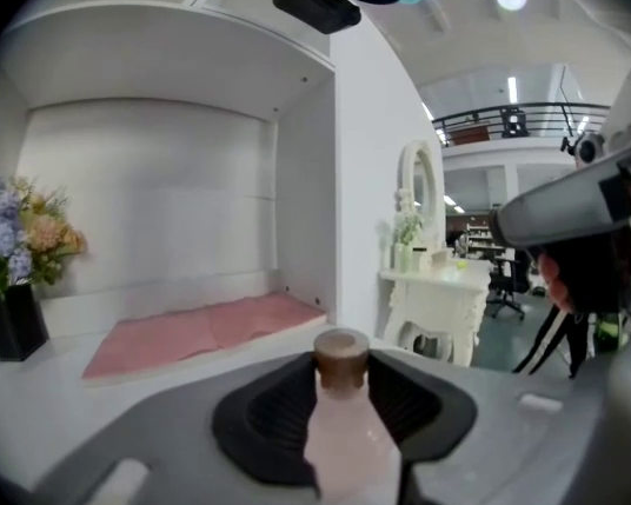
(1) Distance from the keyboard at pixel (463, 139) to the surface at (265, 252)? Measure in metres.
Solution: I can't tell, because I don't see any keyboard.
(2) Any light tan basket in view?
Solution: Nope.
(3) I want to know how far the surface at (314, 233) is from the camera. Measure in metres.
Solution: Depth: 0.334 m.
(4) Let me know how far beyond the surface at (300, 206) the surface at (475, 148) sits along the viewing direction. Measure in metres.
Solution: It's 1.595 m farther away.
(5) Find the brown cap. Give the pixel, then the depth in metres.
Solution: (339, 358), 0.091 m
